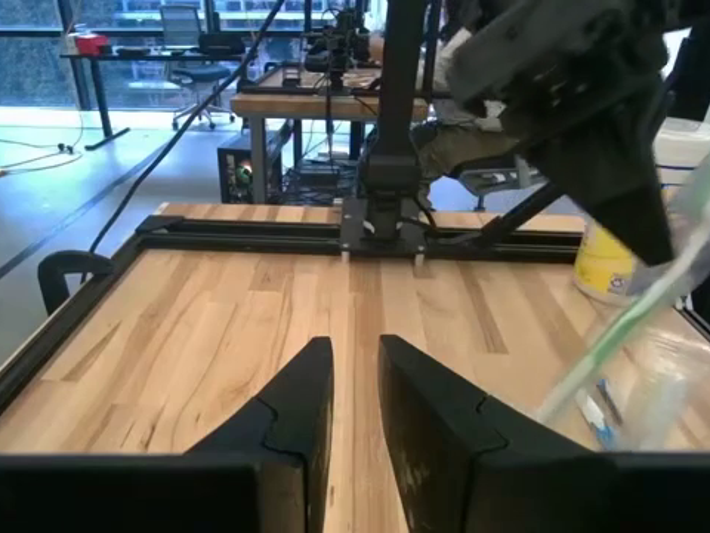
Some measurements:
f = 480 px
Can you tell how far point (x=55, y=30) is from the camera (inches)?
170.5 in or so.

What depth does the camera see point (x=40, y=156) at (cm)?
Point (x=40, y=156) sits about 395.5 cm away.

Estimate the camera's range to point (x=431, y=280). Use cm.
66.7 cm.

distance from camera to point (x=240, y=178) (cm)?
That's 264.0 cm.

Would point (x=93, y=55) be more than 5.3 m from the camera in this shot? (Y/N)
N

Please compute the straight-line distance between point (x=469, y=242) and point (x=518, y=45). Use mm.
The distance is about 568 mm.

